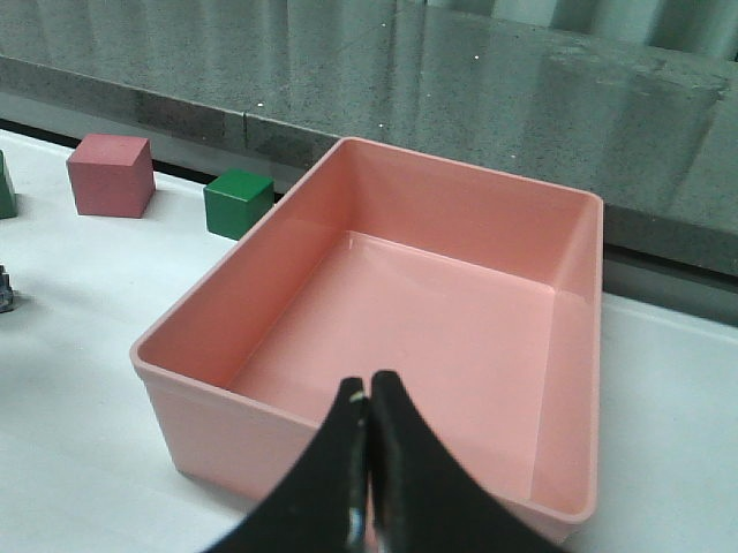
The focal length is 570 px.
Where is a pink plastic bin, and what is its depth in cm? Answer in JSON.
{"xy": [446, 273], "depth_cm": 54.3}
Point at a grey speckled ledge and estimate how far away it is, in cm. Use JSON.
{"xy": [629, 123], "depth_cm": 66.4}
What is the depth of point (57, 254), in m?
0.513
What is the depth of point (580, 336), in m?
0.382
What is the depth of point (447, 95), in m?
0.678
